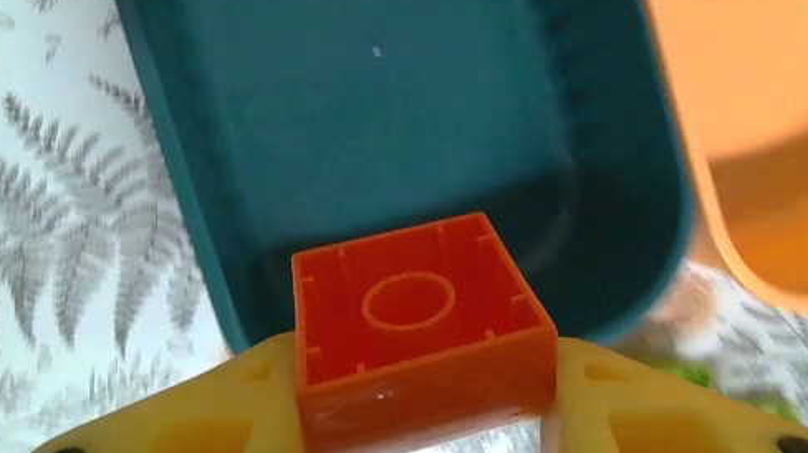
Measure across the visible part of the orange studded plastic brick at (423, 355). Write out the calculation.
Physical span ≈ 3.1 cm
Edges: (395, 231), (442, 439)
Span in the image = √((442 − 395)² + (439 − 231)²) = 213 px
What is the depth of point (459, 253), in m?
0.095
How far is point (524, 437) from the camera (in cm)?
27.5
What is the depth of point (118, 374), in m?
0.236
